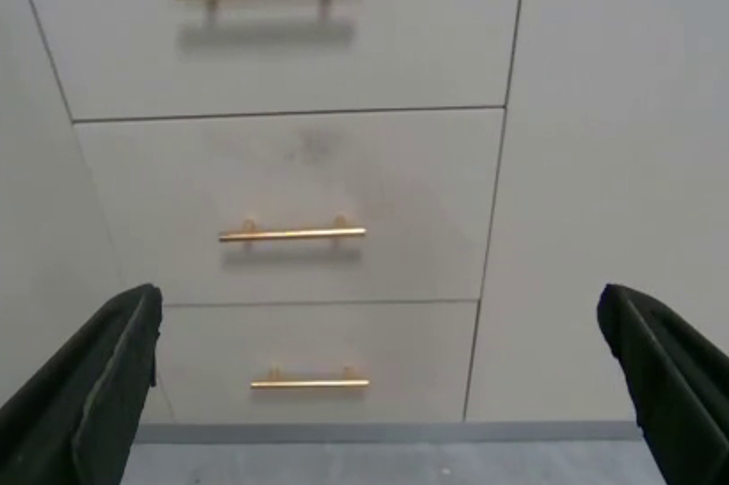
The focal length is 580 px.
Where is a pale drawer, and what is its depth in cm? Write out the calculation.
Location: (159, 55)
Endpoints: (54, 56), (509, 56)
Size in the image = 509 - 54 = 455 px
Real size ≈ 41.0 cm
Depth = focal length · real size / size in the image = 580 · 41.0 / 455 = 52.3 cm
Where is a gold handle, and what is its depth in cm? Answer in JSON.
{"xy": [340, 231], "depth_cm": 62.7}
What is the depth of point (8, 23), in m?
0.51
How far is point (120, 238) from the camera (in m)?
0.65
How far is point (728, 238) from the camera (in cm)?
64.3
